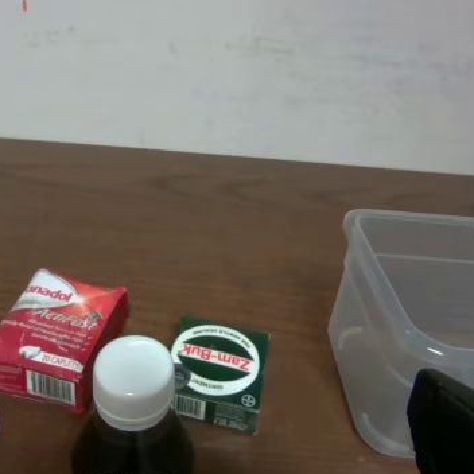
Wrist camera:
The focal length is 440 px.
Can you see whether the red box at x=34, y=358 or the white cap at x=132, y=369 is farther from the camera?
Options: the red box | the white cap
the red box
How about the white cap at x=132, y=369, does it exceed 70 mm across?
Options: No | Yes
No
So how far away from us is the dark bottle at x=132, y=446 in this picture?
Options: 164 mm | 273 mm
164 mm
